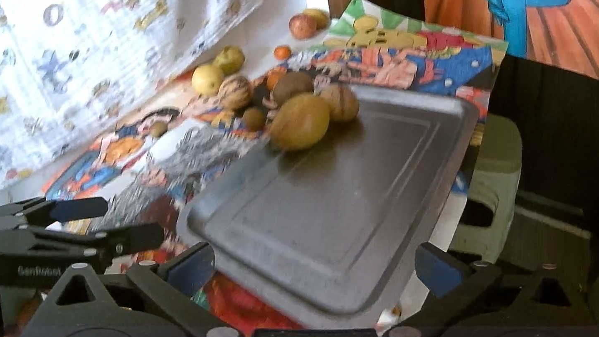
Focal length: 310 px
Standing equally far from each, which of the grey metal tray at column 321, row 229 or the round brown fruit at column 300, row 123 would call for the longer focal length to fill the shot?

the round brown fruit

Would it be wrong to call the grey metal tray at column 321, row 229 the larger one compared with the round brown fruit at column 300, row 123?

no

